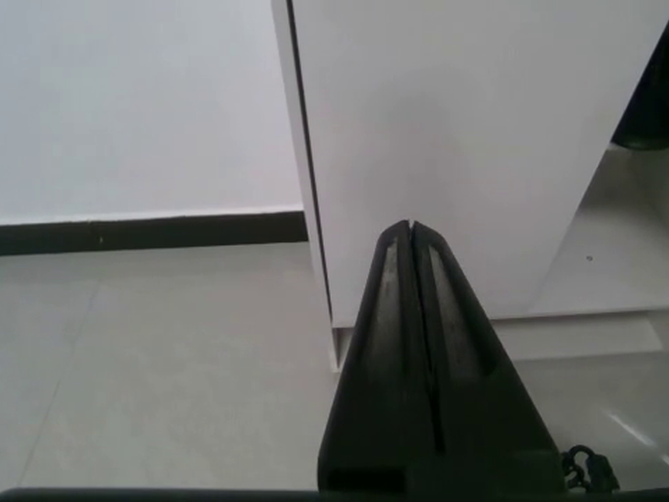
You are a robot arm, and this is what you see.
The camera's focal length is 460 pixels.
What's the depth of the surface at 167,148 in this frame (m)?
0.551m

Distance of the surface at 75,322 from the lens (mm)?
607mm

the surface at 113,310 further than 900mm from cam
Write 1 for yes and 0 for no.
0

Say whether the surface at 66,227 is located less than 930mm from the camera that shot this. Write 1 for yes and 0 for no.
1

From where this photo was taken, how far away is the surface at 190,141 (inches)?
21.4in

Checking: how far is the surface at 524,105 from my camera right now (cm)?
26.6cm

